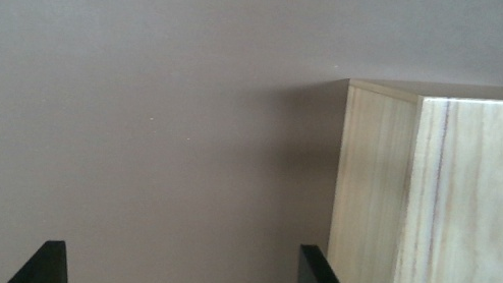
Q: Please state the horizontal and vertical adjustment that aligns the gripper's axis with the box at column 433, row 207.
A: Shift 26.1cm right and 6.0cm down.
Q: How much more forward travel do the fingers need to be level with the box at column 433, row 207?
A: I'd say 26.8cm.
